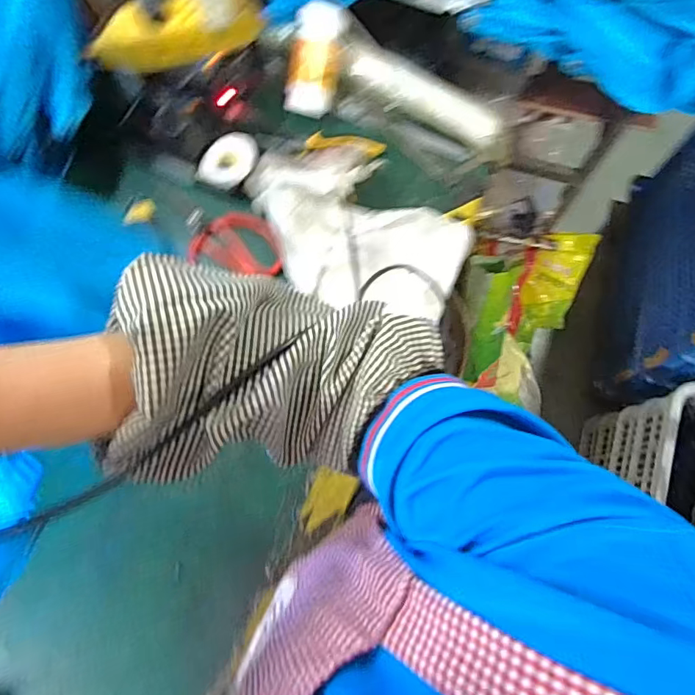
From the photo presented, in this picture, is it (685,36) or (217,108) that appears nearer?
(685,36)

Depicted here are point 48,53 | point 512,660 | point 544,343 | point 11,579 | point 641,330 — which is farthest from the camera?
point 544,343

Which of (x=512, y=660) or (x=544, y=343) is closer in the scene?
(x=512, y=660)

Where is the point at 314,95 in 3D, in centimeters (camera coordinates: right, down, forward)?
(-3.9, -31.1, 59.4)

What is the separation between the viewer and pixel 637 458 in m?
0.900

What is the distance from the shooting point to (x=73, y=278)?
41.5 centimetres

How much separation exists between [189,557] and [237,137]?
1.570 feet

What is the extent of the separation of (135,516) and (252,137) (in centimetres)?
45.1

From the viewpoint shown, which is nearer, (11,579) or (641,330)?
(11,579)

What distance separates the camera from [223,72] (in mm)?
580

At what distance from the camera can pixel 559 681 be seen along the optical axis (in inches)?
6.07

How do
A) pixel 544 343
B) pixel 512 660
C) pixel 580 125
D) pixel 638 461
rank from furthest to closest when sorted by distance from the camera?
pixel 544 343, pixel 580 125, pixel 638 461, pixel 512 660

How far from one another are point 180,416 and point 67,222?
14.17 inches

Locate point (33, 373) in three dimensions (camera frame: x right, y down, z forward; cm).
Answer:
(-14.5, 1.3, 22.5)

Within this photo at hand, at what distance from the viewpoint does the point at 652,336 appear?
94.7 centimetres

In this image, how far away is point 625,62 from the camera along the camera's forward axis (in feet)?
1.589

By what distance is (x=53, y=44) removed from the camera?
0.561 metres

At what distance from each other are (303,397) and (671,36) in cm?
51.7

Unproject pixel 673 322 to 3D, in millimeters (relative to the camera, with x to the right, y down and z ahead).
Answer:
(642, -49, 885)

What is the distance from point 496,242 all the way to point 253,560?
2.983 feet

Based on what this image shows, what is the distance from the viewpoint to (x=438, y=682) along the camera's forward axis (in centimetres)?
18.7

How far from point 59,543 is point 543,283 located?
40.62 inches

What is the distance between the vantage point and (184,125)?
562mm
